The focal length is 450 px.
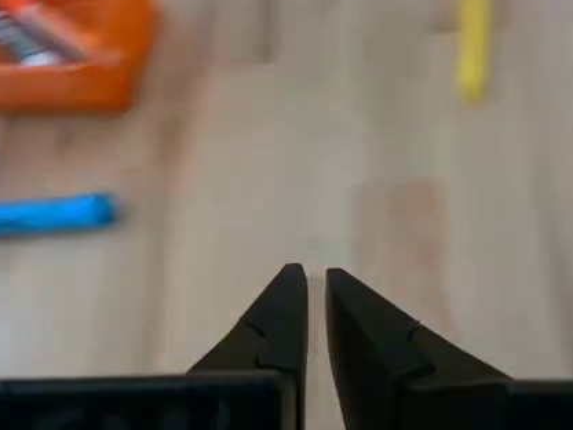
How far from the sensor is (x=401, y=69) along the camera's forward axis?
0.792ft

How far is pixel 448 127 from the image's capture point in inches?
8.85

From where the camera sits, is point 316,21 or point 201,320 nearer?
point 201,320

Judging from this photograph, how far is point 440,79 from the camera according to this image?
23.6 cm

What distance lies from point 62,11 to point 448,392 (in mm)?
331

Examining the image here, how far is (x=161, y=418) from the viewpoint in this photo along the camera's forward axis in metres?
0.036

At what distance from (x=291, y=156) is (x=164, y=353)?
0.114 m

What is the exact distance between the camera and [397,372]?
2.40 inches

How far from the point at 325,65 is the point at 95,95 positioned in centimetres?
12.7

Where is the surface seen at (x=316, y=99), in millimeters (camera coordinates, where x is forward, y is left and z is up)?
(242, -16, 63)

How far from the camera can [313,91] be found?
245 mm

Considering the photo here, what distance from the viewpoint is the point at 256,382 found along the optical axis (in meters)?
0.036

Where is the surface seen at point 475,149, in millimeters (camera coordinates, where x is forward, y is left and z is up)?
(218, -92, 32)

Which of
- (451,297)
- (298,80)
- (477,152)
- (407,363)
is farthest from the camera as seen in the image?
(298,80)

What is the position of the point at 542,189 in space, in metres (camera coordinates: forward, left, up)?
(0.206, -0.118, 0.012)

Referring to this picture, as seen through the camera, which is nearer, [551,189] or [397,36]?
[551,189]

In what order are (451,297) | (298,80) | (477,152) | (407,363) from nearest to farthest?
(407,363)
(451,297)
(477,152)
(298,80)

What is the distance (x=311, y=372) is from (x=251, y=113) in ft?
0.451

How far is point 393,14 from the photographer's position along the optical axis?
0.841ft

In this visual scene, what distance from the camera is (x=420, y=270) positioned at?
202mm

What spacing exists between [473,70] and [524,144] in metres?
0.046

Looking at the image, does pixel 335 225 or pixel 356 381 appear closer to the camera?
pixel 356 381

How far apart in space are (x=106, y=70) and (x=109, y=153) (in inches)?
1.84
